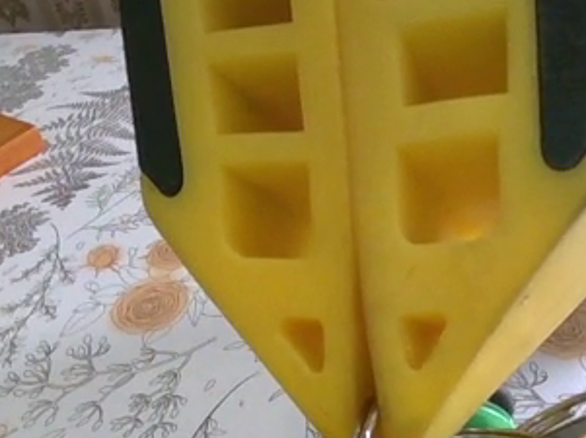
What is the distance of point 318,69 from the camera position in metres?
0.079

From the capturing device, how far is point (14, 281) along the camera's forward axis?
42.5 cm

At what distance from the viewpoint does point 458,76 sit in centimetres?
8.1

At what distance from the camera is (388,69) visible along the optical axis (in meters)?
0.077

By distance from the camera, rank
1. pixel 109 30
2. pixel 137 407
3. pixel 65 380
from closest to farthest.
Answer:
pixel 137 407 → pixel 65 380 → pixel 109 30

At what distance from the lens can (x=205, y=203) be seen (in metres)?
0.087

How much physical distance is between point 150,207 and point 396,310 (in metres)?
0.031

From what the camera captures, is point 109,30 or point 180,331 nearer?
point 180,331

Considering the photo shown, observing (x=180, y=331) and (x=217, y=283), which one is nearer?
(x=217, y=283)

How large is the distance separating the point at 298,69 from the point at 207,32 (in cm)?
1.2

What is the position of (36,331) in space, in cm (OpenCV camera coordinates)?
(-12.7, 5.6, 38.8)

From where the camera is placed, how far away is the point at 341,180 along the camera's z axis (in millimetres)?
80

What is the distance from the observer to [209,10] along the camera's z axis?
0.284 feet

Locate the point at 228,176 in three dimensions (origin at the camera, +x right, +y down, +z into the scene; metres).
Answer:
(-0.007, -0.005, 0.086)

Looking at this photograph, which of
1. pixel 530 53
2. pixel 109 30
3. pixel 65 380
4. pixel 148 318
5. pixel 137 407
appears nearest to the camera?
pixel 530 53

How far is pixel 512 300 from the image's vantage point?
0.073 metres

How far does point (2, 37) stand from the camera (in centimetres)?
72.6

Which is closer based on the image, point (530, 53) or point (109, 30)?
point (530, 53)

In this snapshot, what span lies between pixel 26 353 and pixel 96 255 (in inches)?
2.85

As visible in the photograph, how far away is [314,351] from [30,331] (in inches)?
13.16

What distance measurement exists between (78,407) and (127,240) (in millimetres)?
119

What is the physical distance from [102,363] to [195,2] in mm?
301

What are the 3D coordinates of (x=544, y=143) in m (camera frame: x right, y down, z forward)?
(0.024, -0.007, 0.070)
